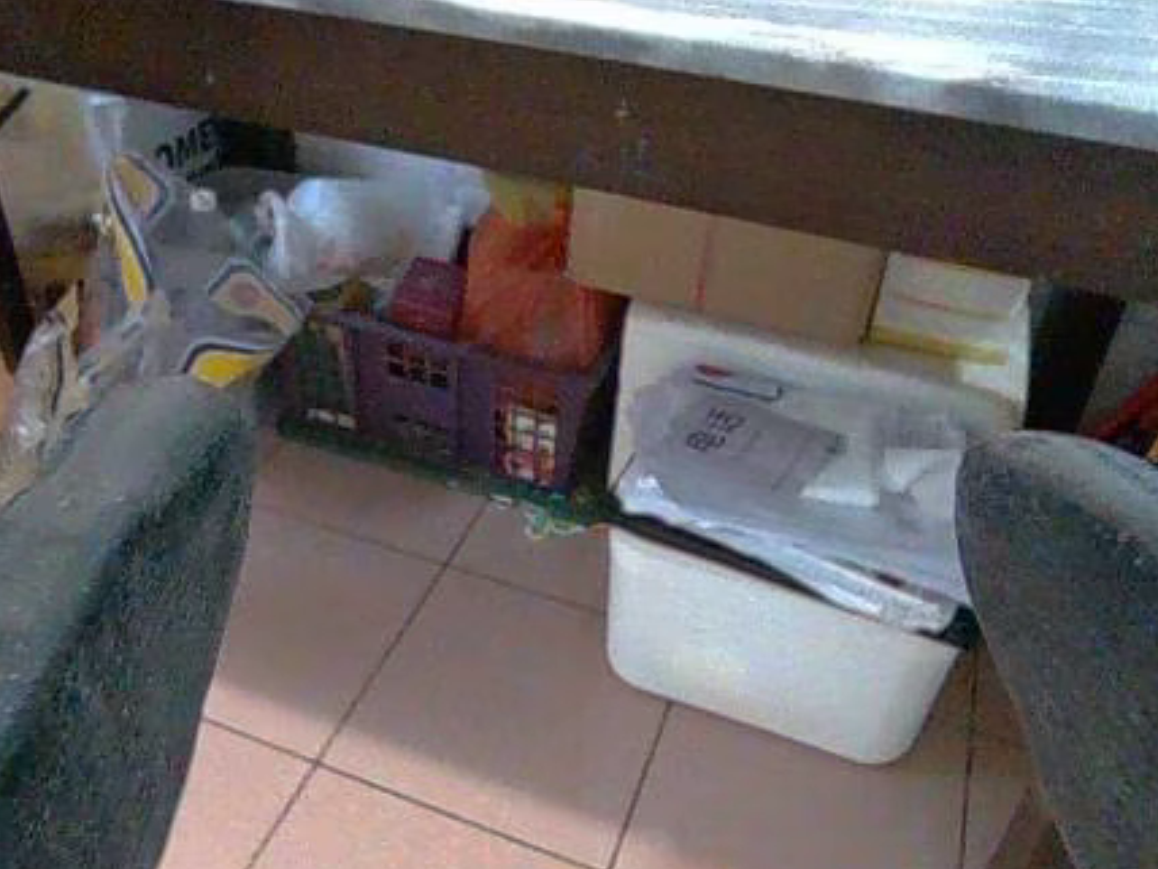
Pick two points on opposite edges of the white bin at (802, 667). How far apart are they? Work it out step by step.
True size ≈ 28.8 cm
Endpoints: (609, 601), (928, 711)
Size in the image = √((928 − 609)² + (711 − 601)²) = 337 px
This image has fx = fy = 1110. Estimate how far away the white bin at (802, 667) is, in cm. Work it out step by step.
Distance = focal length × true size ÷ size in the image = 1110 × 28.8 ÷ 337 = 94.9 cm
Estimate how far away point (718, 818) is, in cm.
95.1
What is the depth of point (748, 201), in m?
0.536
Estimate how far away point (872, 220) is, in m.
0.516
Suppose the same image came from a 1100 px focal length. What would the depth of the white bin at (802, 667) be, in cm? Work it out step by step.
Distance = focal length × true size ÷ size in the image = 1100 × 28.8 ÷ 337 = 94.0 cm
